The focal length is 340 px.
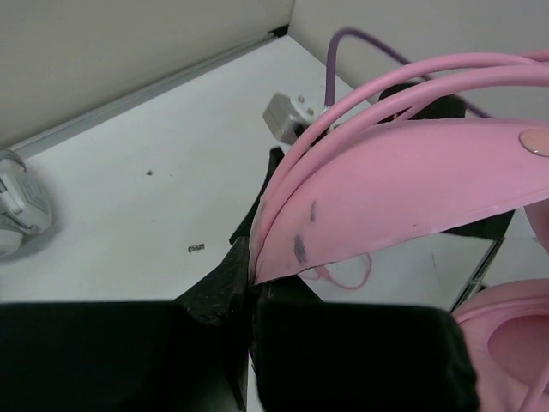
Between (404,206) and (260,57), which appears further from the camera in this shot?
(260,57)

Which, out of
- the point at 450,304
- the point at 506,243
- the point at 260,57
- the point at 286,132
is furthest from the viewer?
the point at 260,57

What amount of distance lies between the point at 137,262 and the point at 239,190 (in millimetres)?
219

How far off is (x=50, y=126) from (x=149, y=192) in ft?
0.791

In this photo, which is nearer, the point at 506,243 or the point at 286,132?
the point at 286,132

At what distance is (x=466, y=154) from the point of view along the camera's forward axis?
89 mm

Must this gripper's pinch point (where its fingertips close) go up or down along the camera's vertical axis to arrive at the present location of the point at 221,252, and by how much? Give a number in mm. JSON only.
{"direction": "down", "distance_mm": 57}

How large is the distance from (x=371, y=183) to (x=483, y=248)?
2.377 ft

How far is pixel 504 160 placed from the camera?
3.37 inches

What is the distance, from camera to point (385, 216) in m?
0.089

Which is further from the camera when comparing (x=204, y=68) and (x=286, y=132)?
(x=204, y=68)

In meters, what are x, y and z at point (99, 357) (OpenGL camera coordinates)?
(-0.016, -0.014, -0.031)

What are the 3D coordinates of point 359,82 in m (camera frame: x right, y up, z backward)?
(0.212, 0.313, -0.833)

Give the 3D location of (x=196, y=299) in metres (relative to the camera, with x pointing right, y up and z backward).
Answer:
(-0.018, -0.021, -0.079)

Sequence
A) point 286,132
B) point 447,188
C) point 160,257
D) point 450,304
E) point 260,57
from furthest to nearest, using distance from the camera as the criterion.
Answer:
point 260,57 → point 450,304 → point 160,257 → point 286,132 → point 447,188

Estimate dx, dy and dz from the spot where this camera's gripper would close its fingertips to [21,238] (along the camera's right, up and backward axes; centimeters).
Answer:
(-34.4, -2.4, -31.2)

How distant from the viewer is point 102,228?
0.548 meters

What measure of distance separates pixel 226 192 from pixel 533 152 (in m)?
0.564

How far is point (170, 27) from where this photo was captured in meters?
0.652

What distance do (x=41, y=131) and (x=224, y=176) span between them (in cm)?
34.9

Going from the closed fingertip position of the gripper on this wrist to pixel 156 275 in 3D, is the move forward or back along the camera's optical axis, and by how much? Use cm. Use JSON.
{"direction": "forward", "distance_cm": 38.3}

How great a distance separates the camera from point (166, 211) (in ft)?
1.919

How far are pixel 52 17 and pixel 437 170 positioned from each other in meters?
0.612

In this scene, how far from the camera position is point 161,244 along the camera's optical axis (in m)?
0.557

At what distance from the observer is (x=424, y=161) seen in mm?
92

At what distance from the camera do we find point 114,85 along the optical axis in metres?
0.666

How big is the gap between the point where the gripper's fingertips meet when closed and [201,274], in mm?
424
